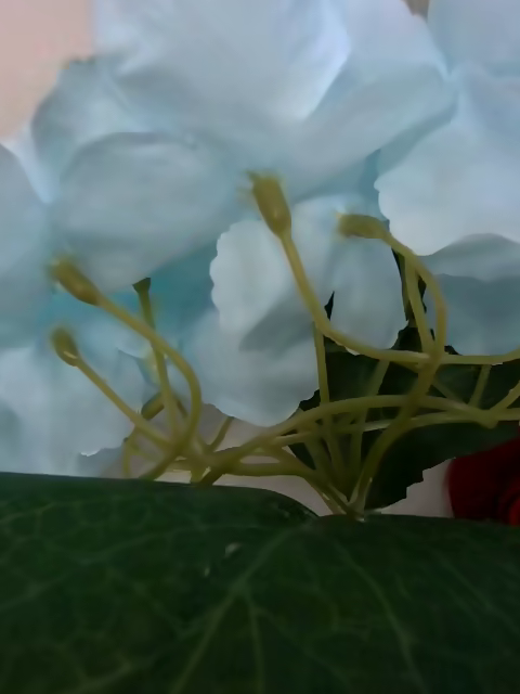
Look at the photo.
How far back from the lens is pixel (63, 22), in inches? Relative to the camera, pixel (63, 22) sits at a depth of 5.1 in.
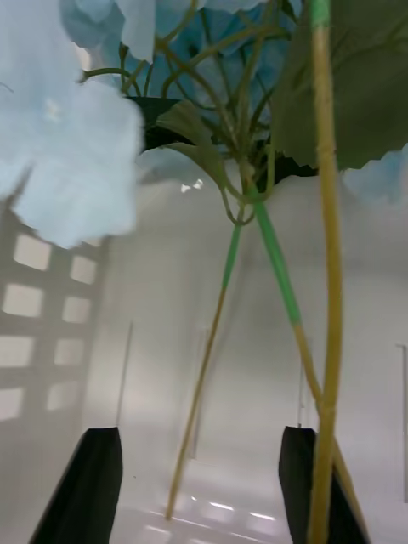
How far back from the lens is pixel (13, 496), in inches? Relative to the camera, pixel (13, 496) sits at a depth of 6.5 in.
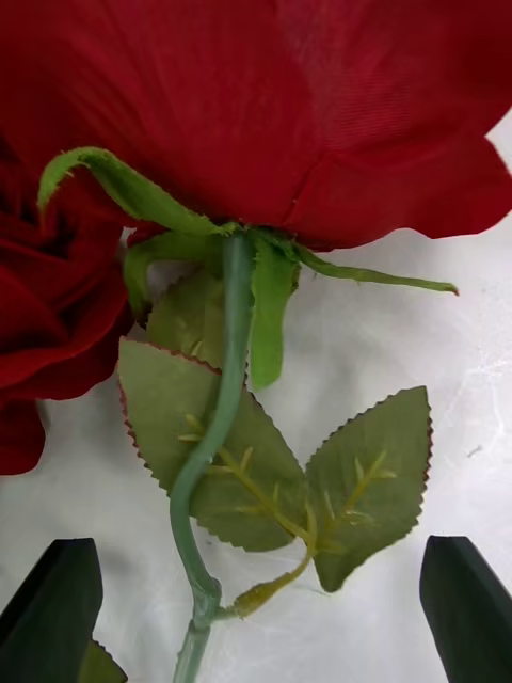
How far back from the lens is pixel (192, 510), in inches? Relative to the camera, pixel (192, 510) sits at a depth of 3.7 in.
